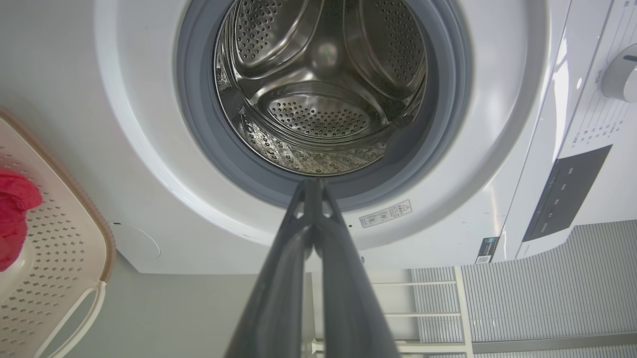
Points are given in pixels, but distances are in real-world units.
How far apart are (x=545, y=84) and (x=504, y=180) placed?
0.121 m

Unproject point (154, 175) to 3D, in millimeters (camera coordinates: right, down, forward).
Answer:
(-239, 7, 351)

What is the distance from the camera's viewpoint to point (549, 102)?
0.834 ft

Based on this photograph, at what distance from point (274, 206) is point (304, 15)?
1.626 feet

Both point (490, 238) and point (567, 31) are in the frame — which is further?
point (490, 238)

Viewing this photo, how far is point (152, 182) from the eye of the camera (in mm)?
358

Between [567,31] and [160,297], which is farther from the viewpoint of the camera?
[160,297]

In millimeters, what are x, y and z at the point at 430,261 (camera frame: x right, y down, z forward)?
(182, 148, 398)

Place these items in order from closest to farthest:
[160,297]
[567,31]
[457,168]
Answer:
[567,31], [457,168], [160,297]

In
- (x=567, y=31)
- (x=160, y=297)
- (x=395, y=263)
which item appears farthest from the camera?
(x=160, y=297)

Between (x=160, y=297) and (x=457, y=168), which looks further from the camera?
(x=160, y=297)

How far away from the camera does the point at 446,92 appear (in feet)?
0.882

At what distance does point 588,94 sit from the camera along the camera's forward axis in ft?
0.821

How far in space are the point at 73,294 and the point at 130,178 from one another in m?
0.177

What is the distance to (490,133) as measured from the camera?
289 millimetres

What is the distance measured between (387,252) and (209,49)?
389 millimetres

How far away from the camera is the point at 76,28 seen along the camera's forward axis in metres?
0.249

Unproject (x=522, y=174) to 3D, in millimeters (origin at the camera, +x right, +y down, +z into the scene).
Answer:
(257, 4, 304)

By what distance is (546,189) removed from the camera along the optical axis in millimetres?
316

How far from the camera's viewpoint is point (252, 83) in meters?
0.697

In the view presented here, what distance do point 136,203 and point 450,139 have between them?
0.474 m

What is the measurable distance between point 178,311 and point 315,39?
81.6 centimetres

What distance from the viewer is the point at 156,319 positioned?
0.577 metres
